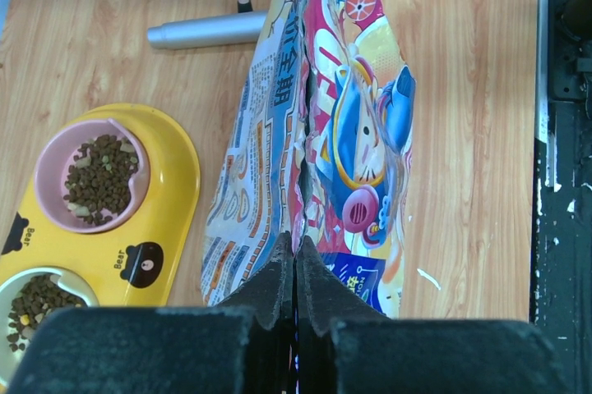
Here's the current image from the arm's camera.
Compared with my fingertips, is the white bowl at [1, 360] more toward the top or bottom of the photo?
Bottom.

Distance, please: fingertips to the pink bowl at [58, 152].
385 millimetres.

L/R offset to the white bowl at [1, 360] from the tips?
320 millimetres left.

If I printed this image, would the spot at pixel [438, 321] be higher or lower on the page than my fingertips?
Lower.

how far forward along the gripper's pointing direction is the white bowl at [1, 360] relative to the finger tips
22 millimetres.

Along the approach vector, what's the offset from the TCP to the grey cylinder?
354 millimetres.

